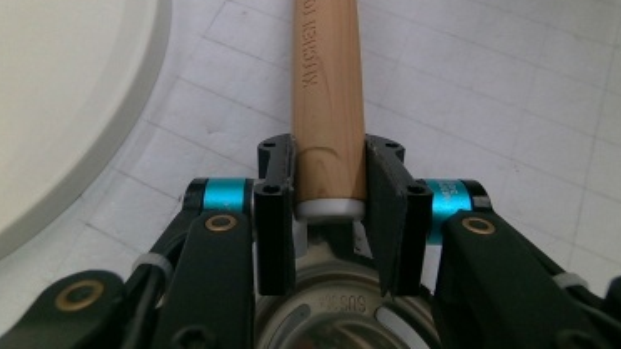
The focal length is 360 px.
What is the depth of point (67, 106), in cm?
12.0
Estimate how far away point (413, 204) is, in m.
0.068
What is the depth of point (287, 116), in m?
0.128
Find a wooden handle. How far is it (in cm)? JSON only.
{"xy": [328, 89], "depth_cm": 9.1}
